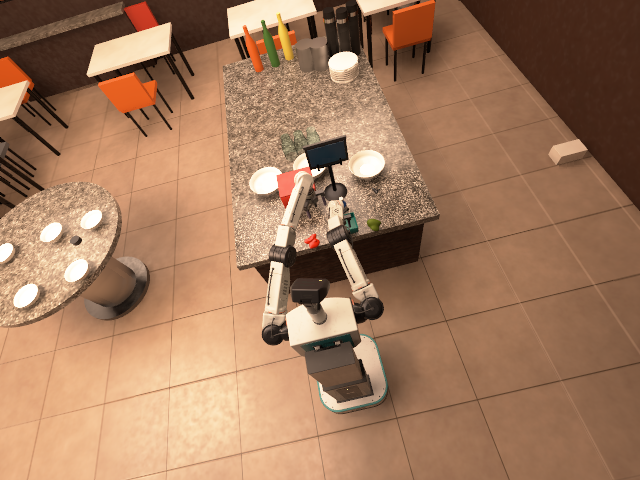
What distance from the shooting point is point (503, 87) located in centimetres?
397.0

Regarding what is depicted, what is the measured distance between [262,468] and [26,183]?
4.825 m

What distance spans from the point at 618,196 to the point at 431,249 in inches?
67.89

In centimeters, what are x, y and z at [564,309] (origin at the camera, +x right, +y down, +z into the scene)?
(191.8, 54.5, 267.9)

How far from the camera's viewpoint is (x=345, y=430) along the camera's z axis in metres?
2.533

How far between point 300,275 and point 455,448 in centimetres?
165.7

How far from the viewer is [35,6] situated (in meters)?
4.763

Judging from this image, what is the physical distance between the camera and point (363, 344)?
8.409 feet

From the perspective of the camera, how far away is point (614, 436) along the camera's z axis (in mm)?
2245

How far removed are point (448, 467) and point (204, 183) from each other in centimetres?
359.6

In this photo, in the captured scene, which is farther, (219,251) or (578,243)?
(219,251)

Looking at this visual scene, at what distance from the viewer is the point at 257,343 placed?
2977 millimetres

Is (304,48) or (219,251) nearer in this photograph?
(304,48)

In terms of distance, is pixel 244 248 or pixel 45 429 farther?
pixel 45 429

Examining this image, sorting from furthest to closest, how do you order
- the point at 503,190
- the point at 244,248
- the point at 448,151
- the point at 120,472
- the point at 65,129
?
the point at 65,129
the point at 448,151
the point at 503,190
the point at 120,472
the point at 244,248

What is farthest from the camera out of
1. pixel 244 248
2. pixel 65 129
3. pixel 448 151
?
pixel 65 129

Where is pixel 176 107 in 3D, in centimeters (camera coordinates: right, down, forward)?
(-206.0, -190.2, 490.1)

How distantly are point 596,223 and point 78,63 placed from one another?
701.6 cm

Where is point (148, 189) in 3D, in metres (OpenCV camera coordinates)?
(-2.093, -0.616, 4.168)

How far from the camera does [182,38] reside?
5460 mm

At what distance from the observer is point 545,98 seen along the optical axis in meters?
3.750

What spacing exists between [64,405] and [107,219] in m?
1.727

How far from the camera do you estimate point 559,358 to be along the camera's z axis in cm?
252.0
